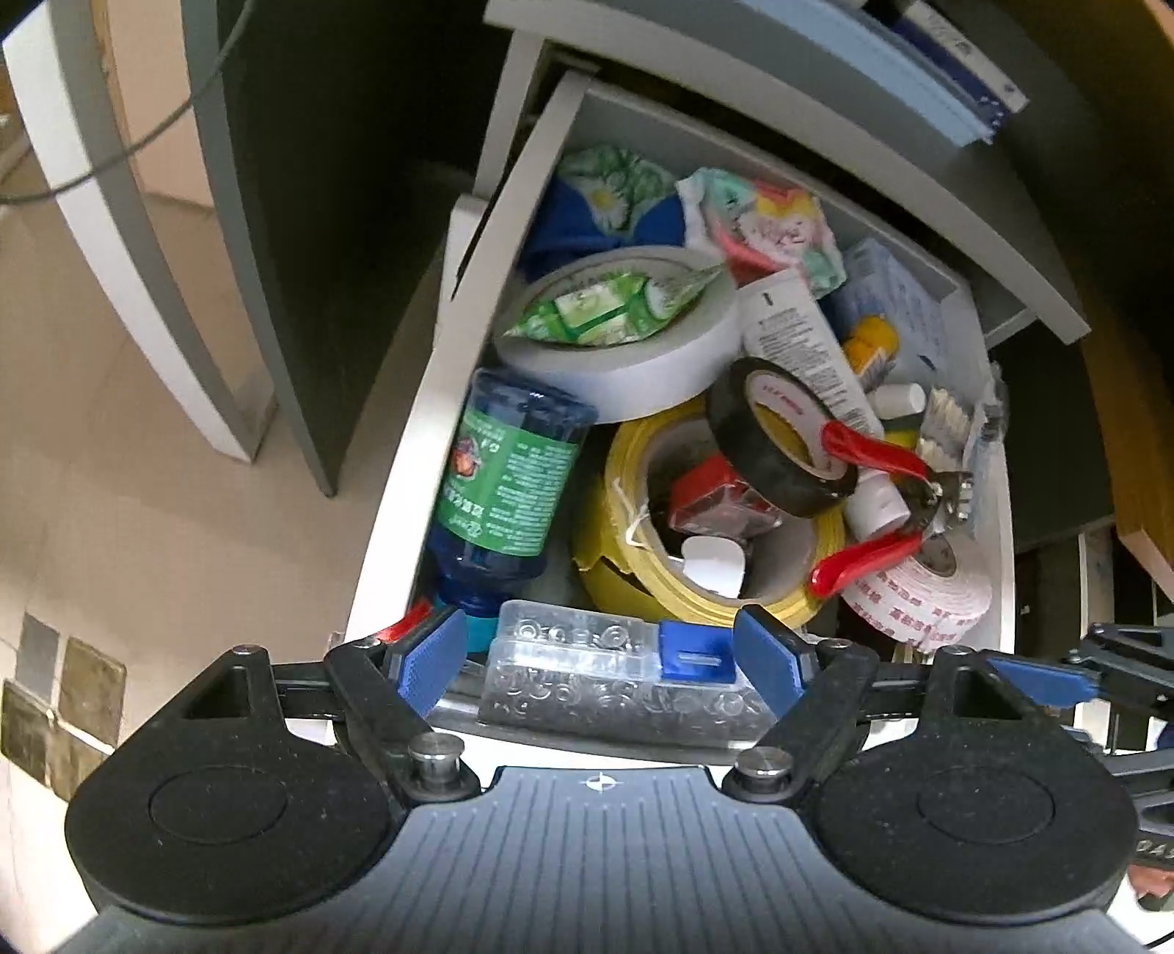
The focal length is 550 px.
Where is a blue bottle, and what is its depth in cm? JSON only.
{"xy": [523, 432], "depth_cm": 16.5}
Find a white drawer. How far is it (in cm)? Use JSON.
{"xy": [585, 111], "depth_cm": 26.6}
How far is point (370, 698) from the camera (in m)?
0.077
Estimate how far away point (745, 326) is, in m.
0.250
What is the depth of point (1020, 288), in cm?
24.8
